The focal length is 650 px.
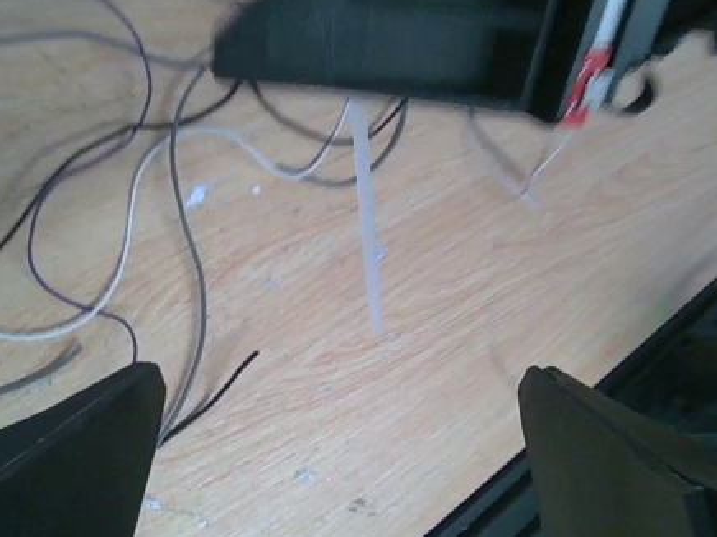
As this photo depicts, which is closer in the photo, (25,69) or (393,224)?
(25,69)

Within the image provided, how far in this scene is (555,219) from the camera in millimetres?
482

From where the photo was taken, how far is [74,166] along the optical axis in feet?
1.08

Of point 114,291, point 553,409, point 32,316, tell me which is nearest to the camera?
point 553,409

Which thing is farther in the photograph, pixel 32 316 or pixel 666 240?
pixel 666 240

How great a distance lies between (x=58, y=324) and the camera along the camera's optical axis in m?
0.31

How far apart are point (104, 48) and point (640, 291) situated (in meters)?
0.42

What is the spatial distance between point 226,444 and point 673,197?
0.42m

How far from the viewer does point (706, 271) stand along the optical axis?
1.822 feet

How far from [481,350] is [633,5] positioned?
299mm

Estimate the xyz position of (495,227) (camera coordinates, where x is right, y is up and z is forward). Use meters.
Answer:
(0.095, 0.029, 0.454)

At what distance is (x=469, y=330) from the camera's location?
43.1cm

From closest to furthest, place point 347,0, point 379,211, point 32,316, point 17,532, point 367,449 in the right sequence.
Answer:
1. point 17,532
2. point 347,0
3. point 32,316
4. point 367,449
5. point 379,211

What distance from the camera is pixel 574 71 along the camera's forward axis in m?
0.17

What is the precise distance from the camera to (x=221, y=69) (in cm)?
16.0

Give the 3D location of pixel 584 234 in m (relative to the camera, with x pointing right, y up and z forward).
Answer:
(0.171, 0.026, 0.494)

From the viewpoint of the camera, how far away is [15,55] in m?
0.32

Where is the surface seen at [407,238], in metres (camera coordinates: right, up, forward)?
(0.031, 0.019, 0.419)

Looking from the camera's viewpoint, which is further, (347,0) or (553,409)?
(347,0)

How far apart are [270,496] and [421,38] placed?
0.27 meters

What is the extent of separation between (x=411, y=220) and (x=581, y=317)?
0.16 metres

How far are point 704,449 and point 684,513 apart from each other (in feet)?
0.07

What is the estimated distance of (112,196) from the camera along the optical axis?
0.34 metres
